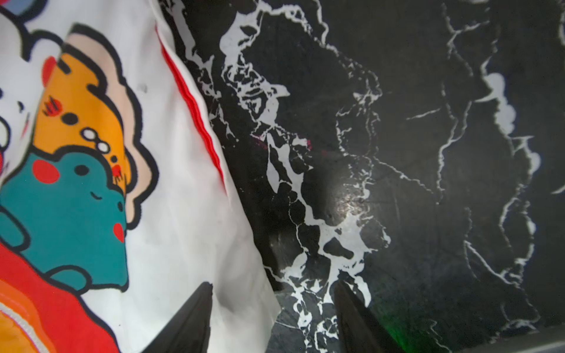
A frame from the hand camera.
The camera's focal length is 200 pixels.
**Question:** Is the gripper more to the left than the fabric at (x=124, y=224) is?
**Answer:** No.

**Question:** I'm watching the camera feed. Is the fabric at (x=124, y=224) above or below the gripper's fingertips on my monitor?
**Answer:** Above.

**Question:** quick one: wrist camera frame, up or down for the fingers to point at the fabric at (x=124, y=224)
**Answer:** Up.

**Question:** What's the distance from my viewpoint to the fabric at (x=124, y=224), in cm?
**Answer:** Approximately 9.5 centimeters.

